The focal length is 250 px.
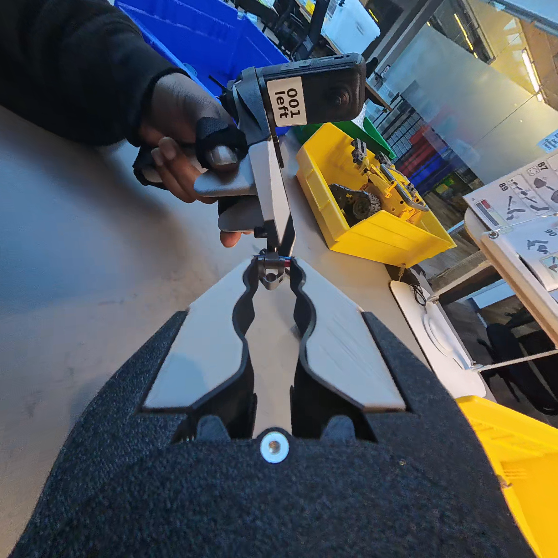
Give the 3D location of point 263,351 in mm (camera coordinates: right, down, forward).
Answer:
(-15, 68, 233)

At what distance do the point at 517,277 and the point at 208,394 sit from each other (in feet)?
1.483

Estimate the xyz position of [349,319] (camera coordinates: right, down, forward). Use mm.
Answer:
(25, 15, 90)

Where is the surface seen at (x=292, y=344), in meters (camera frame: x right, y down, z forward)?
(0.013, 0.068, 0.257)

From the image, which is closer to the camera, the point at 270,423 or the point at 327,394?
the point at 327,394

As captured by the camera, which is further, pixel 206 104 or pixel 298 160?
pixel 298 160

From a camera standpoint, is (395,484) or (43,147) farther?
(43,147)

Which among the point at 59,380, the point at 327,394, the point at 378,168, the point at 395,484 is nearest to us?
the point at 395,484

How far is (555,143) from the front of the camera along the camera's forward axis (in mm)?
3093

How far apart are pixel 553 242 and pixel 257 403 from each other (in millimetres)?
435

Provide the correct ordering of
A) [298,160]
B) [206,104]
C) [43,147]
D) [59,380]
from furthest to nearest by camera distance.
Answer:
1. [298,160]
2. [43,147]
3. [206,104]
4. [59,380]

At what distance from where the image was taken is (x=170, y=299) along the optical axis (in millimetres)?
208

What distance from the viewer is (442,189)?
468.8cm

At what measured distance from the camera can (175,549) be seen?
0.038 metres

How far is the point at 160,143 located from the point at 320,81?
139 mm

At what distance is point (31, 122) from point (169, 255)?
0.538ft

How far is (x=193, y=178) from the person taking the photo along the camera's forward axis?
0.206 m

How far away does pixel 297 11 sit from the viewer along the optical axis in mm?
3640

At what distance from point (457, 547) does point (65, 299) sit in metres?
0.213

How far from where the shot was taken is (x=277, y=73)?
0.701 feet

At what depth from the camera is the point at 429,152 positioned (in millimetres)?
4513

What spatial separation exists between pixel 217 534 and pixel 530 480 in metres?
0.498

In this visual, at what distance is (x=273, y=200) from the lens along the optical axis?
0.486 feet
